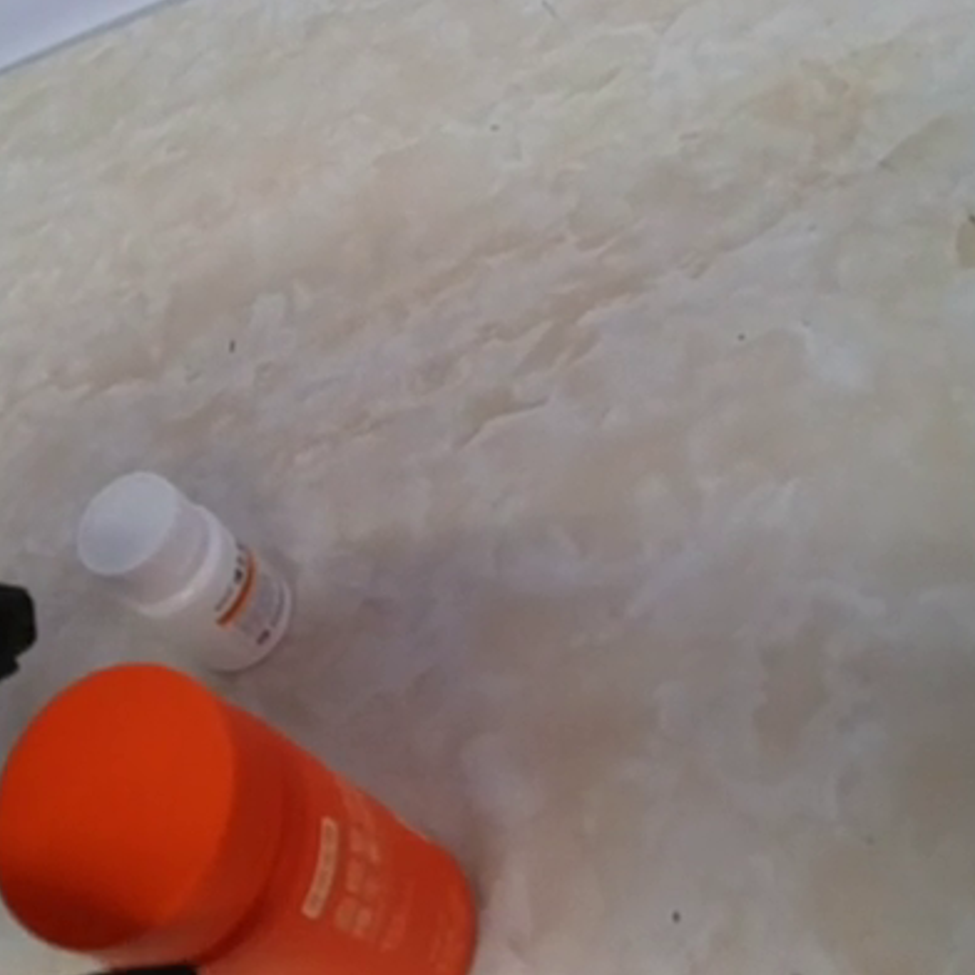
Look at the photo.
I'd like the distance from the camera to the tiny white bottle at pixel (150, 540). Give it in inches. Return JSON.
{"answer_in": 11.8}

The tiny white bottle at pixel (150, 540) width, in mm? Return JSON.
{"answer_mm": 29}

